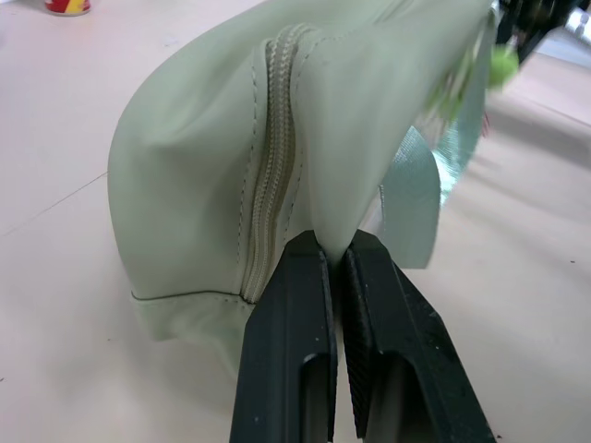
Which one is closer to the lens, the point at 34,209 or the point at 255,283, in this image?

That's the point at 255,283.

I'd like to know which is nearer the camera: the point at 536,281 or the point at 353,233.

It looks like the point at 353,233 is nearer.

What depth would a depth sensor at the camera report for the point at 393,280, in centimeters?

Maybe 6.9 centimeters.

